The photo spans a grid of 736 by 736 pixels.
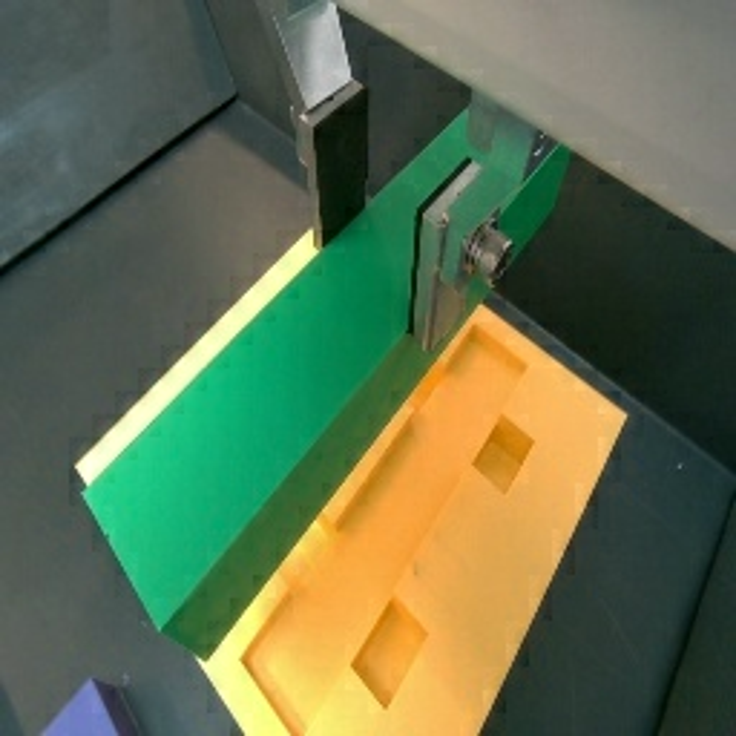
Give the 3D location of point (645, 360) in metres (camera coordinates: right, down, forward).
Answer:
(0.197, -0.004, 0.307)

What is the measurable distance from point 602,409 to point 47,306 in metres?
0.43

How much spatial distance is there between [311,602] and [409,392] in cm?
12.2

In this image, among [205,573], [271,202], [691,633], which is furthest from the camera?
[271,202]

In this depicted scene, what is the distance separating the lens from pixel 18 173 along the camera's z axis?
15.87 inches

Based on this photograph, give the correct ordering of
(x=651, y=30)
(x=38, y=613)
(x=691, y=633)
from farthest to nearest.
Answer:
(x=38, y=613), (x=691, y=633), (x=651, y=30)

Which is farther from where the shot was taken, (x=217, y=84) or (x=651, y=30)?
(x=217, y=84)

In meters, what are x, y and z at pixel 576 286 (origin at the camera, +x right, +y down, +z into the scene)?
(0.153, -0.043, 0.316)

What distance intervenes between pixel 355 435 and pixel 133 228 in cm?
37.3

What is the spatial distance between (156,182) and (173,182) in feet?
0.06

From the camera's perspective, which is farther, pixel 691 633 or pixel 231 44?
pixel 231 44

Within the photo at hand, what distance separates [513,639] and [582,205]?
0.661 feet

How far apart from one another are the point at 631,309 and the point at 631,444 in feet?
0.24

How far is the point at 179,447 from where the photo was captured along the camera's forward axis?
11.7 centimetres

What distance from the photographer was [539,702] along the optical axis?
0.25 meters

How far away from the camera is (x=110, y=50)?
1.447 feet

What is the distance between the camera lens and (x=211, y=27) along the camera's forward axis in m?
0.49

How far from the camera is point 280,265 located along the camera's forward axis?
32.2 cm

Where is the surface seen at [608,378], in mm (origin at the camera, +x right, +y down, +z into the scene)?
(187, 6, 335)

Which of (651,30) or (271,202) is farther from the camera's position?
(271,202)

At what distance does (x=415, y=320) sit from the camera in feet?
0.42

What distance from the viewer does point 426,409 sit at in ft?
0.92

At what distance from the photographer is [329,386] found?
126mm
